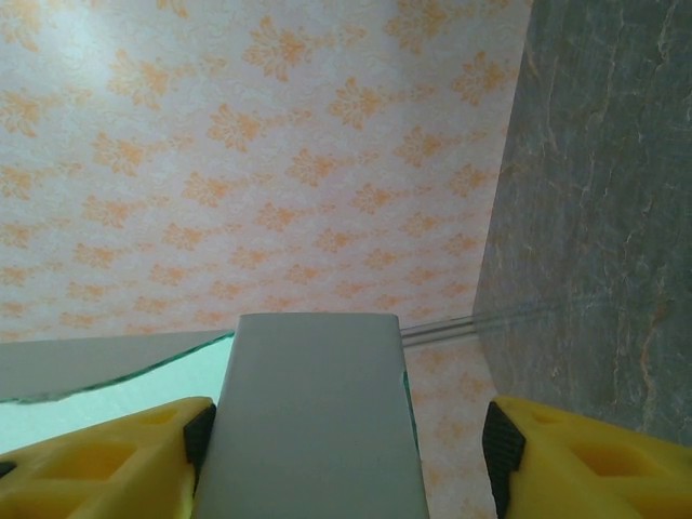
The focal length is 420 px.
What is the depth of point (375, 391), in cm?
9.3
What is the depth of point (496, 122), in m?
0.460
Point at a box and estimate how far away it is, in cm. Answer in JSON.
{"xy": [314, 422], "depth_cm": 8.7}
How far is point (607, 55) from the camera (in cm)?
27.3
